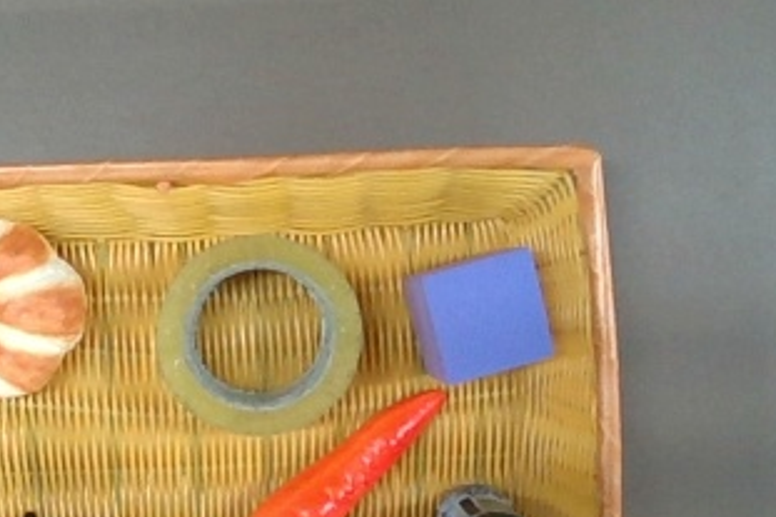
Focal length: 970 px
Teleop here, how wide is the tape at pixel 255,413 so I can set the jaws? Answer in centimetres.
Something like 11 cm.

distance from the basket at pixel 93,450 to the tape at pixel 255,413? Answer in centimetres.
That's roughly 11 cm.

